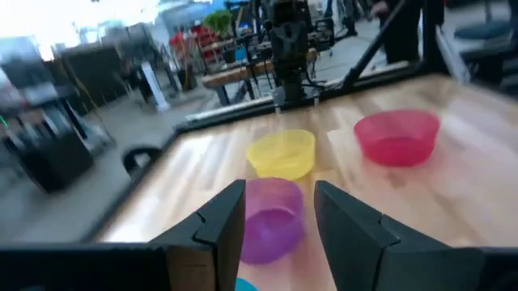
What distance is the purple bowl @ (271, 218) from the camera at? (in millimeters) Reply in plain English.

The estimated depth of the purple bowl @ (271, 218) from the camera is 357mm.

